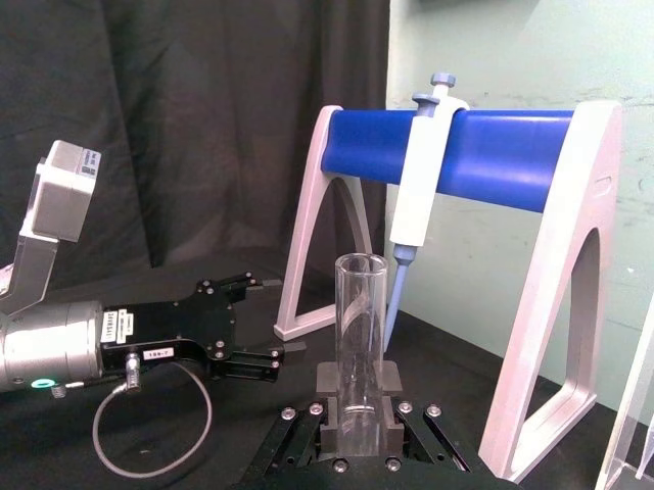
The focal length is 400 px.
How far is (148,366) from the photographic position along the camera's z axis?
11.91 inches

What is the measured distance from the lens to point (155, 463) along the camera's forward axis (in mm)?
324

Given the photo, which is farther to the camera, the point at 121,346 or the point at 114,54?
the point at 114,54

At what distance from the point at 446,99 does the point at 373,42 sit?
539mm

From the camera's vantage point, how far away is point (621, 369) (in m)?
0.634

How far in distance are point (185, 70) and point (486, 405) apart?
2.133ft

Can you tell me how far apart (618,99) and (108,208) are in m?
0.780

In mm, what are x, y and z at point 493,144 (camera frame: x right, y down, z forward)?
(124, -76, 298)

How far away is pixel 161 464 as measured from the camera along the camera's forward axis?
1.063 ft

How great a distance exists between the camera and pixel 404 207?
1.061 ft

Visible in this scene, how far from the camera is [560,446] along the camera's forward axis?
1.112 feet

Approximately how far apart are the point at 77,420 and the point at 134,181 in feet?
1.332

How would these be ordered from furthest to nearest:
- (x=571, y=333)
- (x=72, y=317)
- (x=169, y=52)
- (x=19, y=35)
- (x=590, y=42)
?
(x=169, y=52)
(x=590, y=42)
(x=19, y=35)
(x=571, y=333)
(x=72, y=317)

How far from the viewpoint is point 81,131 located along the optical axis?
585 mm

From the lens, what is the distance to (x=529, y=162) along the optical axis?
27.6 cm

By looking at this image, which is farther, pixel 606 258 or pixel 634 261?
pixel 634 261

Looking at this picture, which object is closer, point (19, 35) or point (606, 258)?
point (606, 258)

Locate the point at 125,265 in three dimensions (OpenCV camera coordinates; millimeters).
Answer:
(-349, 35, 696)

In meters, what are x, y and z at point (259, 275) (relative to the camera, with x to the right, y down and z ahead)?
(-0.115, 0.050, 0.688)

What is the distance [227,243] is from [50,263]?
0.576m

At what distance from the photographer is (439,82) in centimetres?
31.0

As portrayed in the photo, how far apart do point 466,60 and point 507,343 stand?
1.758ft

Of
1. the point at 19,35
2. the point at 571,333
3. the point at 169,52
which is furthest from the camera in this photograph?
the point at 169,52
